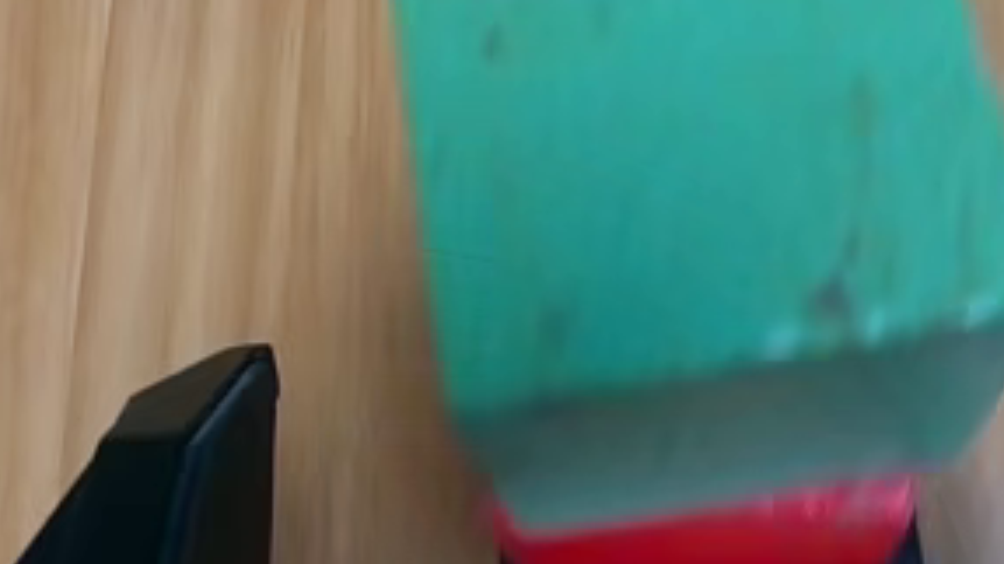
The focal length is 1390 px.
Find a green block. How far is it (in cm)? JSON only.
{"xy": [739, 260], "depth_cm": 9.2}
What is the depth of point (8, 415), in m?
0.182
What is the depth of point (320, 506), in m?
0.172
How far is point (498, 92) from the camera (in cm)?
9.9
